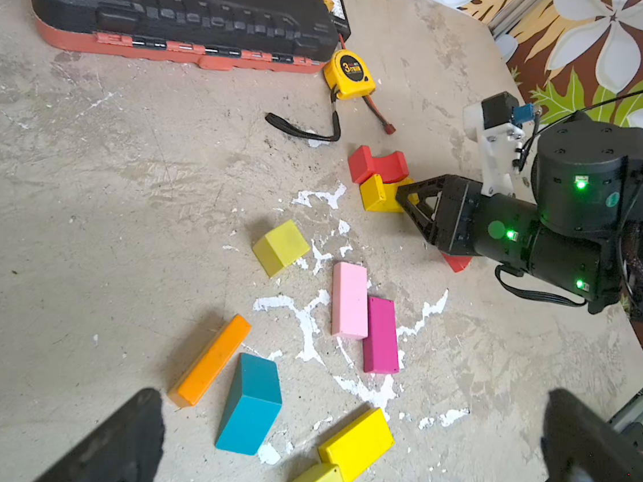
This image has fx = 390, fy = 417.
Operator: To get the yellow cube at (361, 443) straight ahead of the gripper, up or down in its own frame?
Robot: You'd move down.
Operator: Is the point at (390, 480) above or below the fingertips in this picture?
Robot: In the picture, the point at (390, 480) is below the fingertips.
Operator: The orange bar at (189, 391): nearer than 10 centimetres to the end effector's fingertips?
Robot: No
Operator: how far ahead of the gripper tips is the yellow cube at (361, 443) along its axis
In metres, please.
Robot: Still 0.123 metres.
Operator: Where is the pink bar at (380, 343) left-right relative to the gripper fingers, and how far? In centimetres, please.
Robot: Just about 2.7 centimetres right.
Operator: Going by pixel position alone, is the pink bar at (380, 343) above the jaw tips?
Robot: Yes.
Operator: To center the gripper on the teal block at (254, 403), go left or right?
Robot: Left for the teal block at (254, 403).
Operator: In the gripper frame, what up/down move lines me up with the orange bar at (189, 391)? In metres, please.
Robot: Shift 0.118 metres down.
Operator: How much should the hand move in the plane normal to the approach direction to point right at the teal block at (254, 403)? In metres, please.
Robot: Shift 0.064 metres left and 0.142 metres down.
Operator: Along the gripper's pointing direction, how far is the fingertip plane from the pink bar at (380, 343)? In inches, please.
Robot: Approx. 7.5 inches.
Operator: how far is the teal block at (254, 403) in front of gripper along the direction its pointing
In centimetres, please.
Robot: Around 11.0 centimetres forward.
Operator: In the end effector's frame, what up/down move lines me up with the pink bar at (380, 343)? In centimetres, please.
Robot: It's 17.8 centimetres down.
